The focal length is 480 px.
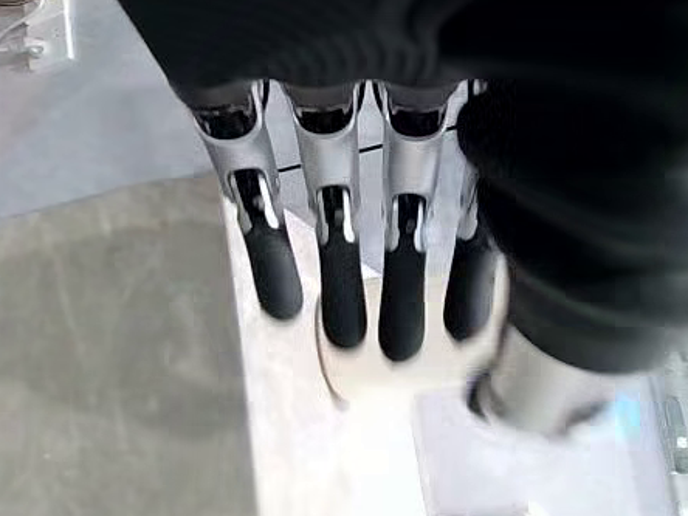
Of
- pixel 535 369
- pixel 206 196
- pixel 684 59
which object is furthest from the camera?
pixel 206 196

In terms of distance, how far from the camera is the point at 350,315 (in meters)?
0.140

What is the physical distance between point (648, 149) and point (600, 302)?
0.038 m

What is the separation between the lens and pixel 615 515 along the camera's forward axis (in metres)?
0.590

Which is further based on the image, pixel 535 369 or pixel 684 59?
pixel 535 369

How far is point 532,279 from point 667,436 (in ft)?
2.217

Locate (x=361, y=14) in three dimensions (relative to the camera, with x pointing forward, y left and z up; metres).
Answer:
(0.072, -0.003, 0.035)

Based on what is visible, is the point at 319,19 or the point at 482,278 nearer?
the point at 319,19

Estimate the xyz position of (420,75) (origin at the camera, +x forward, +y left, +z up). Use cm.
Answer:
(8.3, -1.3, 3.1)

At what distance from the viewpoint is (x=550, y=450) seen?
0.612m

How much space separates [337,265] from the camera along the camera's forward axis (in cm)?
13.2

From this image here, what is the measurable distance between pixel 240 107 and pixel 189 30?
27mm

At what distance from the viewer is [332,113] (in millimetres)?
112

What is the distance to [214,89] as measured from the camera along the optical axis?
0.102 m

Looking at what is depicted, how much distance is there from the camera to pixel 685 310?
3.24 inches

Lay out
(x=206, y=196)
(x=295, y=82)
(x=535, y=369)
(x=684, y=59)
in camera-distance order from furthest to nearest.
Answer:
(x=206, y=196) → (x=535, y=369) → (x=295, y=82) → (x=684, y=59)

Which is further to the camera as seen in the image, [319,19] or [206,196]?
[206,196]

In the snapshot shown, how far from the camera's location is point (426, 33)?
2.79 inches

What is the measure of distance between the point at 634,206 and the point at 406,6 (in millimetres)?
43

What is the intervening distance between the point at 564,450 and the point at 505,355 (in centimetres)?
57.0

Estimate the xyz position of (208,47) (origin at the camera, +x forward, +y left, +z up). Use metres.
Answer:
(0.087, 0.023, 0.036)

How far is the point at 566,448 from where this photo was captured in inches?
24.00
